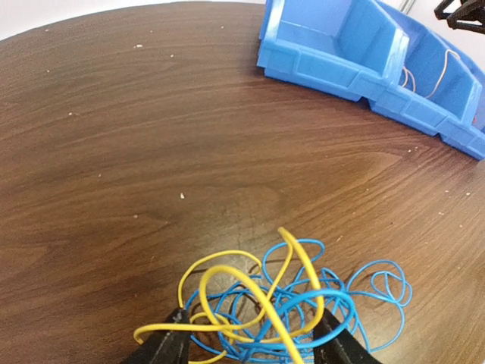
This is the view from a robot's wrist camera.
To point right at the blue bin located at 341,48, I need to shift 153 mm right and 152 mm up.
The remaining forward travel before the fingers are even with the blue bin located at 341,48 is 375 mm.
